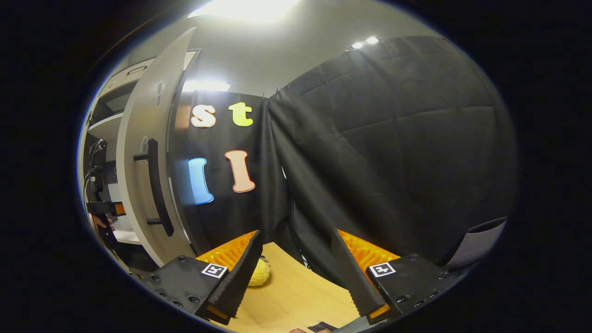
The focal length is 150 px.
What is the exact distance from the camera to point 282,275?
47.7cm

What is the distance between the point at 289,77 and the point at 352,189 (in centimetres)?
130.3

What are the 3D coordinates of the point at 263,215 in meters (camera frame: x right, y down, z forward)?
(-0.219, 0.338, 0.909)

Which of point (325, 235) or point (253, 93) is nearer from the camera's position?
point (325, 235)

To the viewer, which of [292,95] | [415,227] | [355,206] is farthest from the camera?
[292,95]

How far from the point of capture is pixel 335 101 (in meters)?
0.69

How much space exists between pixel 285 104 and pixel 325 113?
42.6cm

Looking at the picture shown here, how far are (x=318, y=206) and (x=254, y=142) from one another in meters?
0.67

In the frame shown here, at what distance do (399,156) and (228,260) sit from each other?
2.005 ft

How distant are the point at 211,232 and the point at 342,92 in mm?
1116

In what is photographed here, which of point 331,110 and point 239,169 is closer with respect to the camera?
point 331,110

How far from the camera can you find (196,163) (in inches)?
27.13

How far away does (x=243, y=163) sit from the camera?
2.996ft

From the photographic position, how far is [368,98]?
0.55 metres

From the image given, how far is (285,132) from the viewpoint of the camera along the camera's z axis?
1016mm

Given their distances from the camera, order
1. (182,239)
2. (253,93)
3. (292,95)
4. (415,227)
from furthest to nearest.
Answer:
(253,93) > (292,95) > (415,227) > (182,239)

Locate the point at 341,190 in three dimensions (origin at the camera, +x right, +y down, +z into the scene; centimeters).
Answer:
(21.5, 11.2, 68.2)

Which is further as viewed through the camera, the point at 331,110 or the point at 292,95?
the point at 292,95

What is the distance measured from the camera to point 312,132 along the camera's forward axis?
80.2cm

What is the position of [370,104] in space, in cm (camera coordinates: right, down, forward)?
(32.8, -33.2, 54.3)

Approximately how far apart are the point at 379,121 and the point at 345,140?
0.636 feet

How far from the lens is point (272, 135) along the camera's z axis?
110.8 centimetres

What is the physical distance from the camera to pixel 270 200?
3.112ft
